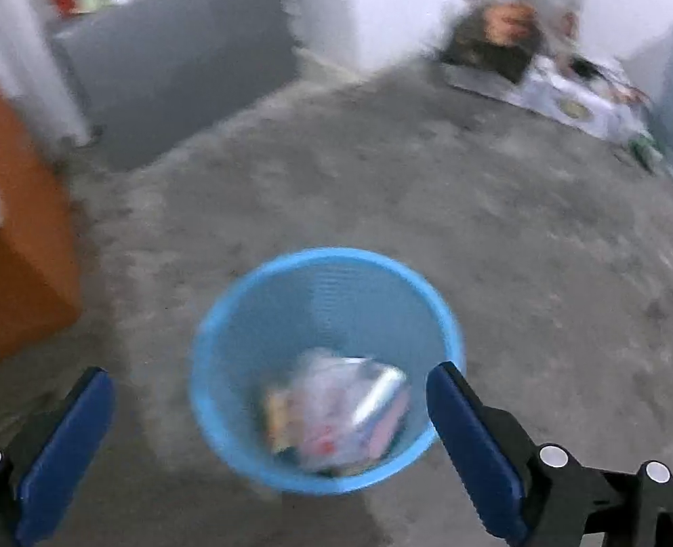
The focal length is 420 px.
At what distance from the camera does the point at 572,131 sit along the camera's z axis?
85.0 centimetres

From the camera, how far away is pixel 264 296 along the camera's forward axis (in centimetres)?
45.7

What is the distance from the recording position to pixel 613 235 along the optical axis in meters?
0.666

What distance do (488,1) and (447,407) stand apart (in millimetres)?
1073

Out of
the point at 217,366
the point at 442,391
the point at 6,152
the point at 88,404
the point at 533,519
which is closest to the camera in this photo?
the point at 533,519

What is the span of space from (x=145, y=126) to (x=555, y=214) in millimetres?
910

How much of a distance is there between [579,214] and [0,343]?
1111mm

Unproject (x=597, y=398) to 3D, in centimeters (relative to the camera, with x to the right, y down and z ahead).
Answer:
(38.9, 18.1, 50.4)

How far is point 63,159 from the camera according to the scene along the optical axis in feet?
3.193

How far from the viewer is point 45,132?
0.900 meters

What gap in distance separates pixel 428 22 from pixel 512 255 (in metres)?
0.848

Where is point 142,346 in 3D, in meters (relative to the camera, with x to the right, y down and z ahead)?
(-0.309, 0.120, 0.612)

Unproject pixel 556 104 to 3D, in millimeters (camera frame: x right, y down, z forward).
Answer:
(565, -408, 873)

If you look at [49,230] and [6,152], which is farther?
[49,230]

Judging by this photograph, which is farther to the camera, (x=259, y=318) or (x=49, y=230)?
(x=49, y=230)

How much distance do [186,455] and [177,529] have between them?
0.362 feet

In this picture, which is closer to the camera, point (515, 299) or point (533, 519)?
point (533, 519)

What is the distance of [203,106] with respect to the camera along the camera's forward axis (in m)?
0.933

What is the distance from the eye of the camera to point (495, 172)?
77.9 cm

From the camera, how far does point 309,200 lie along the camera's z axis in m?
0.770

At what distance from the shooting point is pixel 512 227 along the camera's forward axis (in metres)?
0.694

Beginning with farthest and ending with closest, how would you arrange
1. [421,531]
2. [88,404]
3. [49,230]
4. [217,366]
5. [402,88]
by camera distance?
[402,88] → [49,230] → [421,531] → [217,366] → [88,404]

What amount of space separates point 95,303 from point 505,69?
3.330 ft
